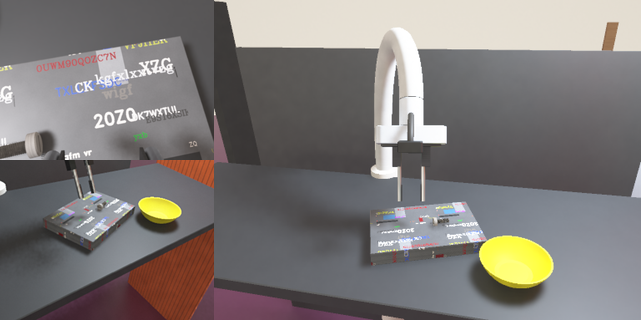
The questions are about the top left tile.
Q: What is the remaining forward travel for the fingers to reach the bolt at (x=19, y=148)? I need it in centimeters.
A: Along where the gripper points, the separation between its tips and the bolt at (x=19, y=148) is 4.4 cm.
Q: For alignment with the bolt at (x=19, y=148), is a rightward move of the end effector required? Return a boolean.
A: false
